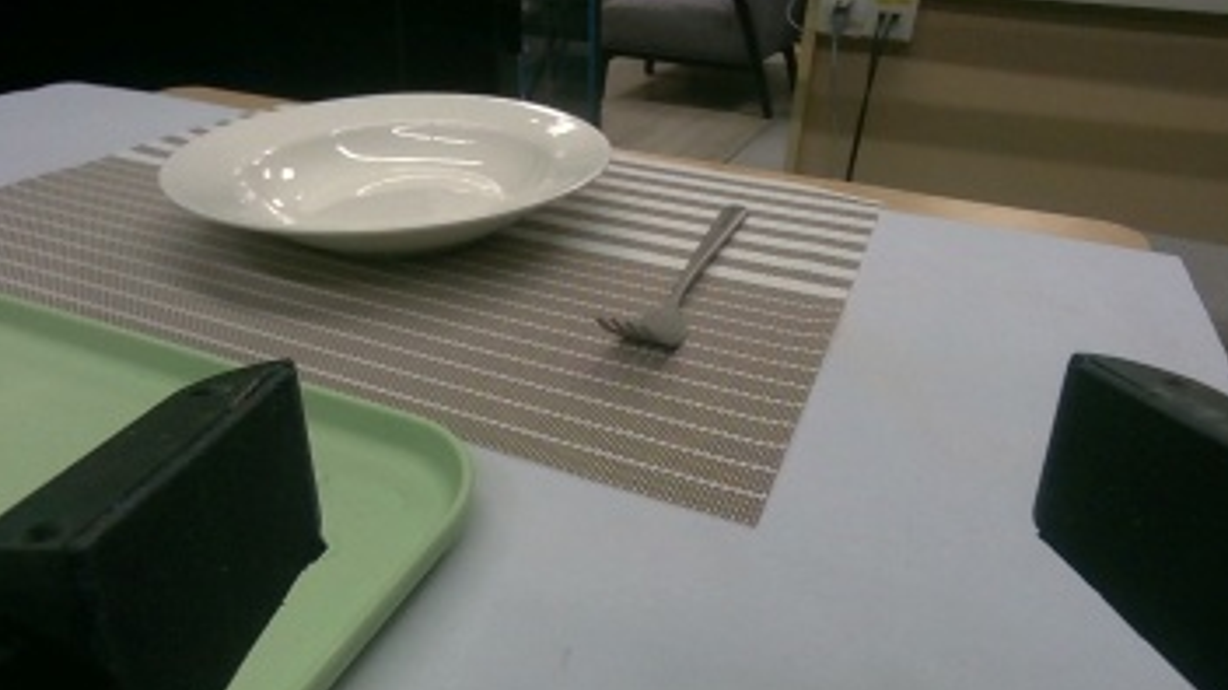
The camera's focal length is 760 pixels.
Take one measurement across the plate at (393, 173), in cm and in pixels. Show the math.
True span ≈ 19.8 cm
Edge pixels: (162, 175), (600, 175)
Apparent span = 600 - 162 = 438 px
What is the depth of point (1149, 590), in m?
0.080
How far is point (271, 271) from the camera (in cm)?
34.2
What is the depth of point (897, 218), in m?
0.413
